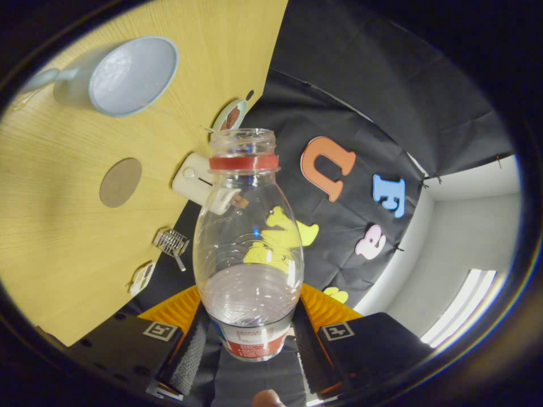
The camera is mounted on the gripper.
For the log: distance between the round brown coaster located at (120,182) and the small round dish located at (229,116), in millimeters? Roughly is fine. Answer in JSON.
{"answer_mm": 390}
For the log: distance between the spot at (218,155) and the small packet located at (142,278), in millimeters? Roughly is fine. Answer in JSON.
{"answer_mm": 684}
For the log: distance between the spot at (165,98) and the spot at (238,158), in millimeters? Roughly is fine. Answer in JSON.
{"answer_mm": 286}
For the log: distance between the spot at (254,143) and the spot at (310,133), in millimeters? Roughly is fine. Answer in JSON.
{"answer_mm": 950}
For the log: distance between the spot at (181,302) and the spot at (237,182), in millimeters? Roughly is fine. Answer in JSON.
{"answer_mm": 93}
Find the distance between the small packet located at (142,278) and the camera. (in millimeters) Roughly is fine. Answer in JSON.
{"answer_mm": 494}
